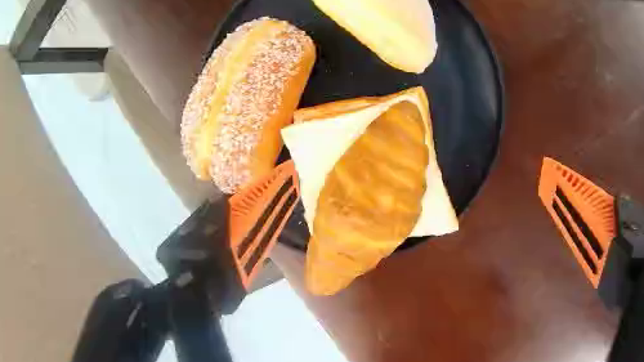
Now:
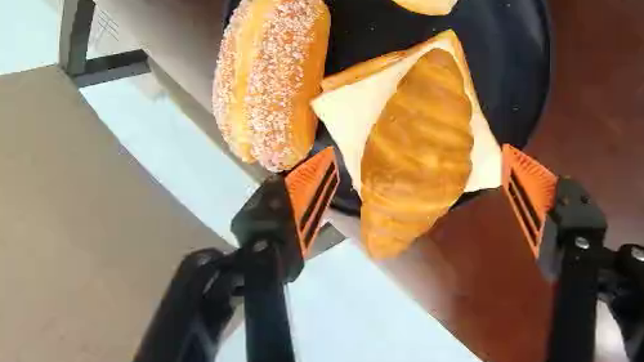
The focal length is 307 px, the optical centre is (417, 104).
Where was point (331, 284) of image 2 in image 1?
[243, 338]
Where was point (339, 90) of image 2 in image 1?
[311, 123]
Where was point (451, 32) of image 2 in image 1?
[421, 89]
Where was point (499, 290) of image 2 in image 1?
[429, 346]
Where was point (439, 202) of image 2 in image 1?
[388, 241]
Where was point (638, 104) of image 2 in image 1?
hidden
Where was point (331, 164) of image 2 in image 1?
[291, 190]
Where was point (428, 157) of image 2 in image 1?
[384, 197]
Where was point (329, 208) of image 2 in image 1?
[273, 238]
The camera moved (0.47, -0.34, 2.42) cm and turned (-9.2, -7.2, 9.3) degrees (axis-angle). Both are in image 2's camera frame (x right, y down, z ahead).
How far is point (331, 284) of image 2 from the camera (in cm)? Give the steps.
In image 1: (243, 338)
Lens distortion: small
With the camera's turn undone = (243, 338) rotated by (9.2, 7.2, -9.3) degrees = (335, 277)
Shift in y = 277 − 284 = -7 px, too small to triangulate
Depth by eye ≈ 113.3 cm
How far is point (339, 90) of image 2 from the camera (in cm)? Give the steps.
In image 1: (311, 123)
Lens distortion: small
With the camera's turn undone = (311, 123) rotated by (9.2, 7.2, -9.3) degrees = (353, 87)
Shift in x = 353 − 339 = 14 px
Pixels from centre = 353 − 417 = -64 px
Depth = (focal length × move right − pixels from centre × move ahead) / shift = (307 × 0.47 − (-64) × 2.42) / 14 = (144.29 − (-154.88)) / 14 = 299.17 / 14 = 21.4 cm
